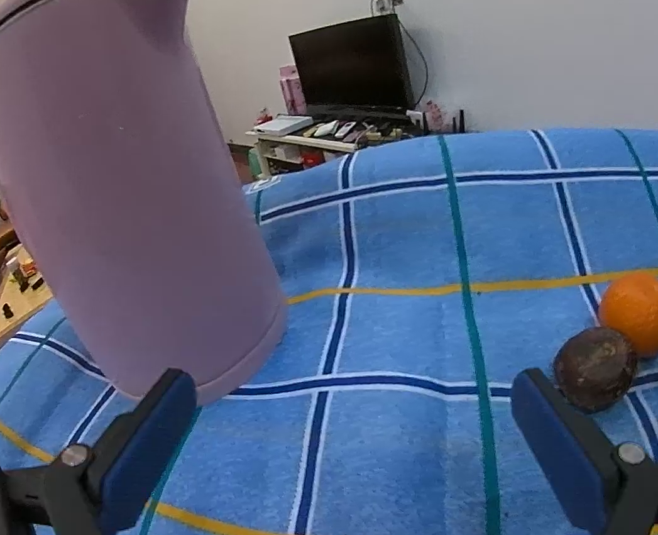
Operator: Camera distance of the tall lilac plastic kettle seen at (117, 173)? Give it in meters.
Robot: about 0.141 m
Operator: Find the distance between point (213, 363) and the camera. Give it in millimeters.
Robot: about 196 mm
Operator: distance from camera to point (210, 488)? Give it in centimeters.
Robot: about 15.2 cm
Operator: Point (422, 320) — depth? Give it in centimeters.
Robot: about 21.1 cm
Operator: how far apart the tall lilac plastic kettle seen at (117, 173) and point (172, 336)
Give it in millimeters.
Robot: about 84 mm
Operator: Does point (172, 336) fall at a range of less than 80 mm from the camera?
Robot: nope
